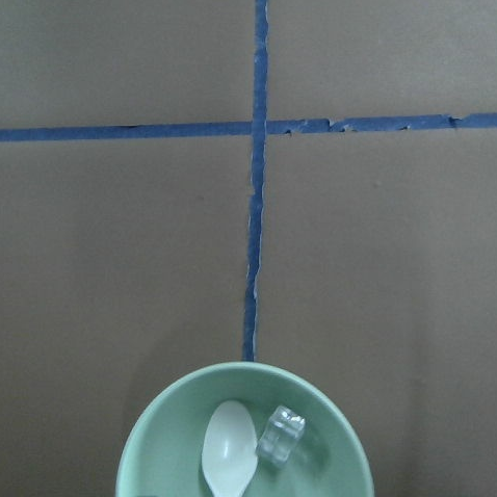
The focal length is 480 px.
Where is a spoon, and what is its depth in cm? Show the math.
Pixel: (231, 439)
Opposite edges: (203, 448), (255, 448)
Size in the image = 255 - 203 = 52 px
Physical size: about 3.4 cm
Depth = focal length * physical size / size in the image = 480 * 3.4 / 52 = 31.4 cm
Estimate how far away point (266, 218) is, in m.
0.326
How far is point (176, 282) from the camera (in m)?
0.330
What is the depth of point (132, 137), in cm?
35.0
